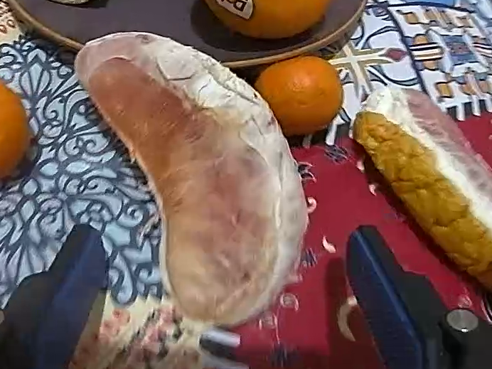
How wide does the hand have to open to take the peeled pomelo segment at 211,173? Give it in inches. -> Approximately 1.7 in.
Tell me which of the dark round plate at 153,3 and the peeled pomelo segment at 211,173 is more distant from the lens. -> The dark round plate.
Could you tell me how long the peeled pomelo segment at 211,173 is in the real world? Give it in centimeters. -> Approximately 9.2 cm.
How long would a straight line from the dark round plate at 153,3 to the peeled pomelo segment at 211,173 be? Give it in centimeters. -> Approximately 10.8 cm.
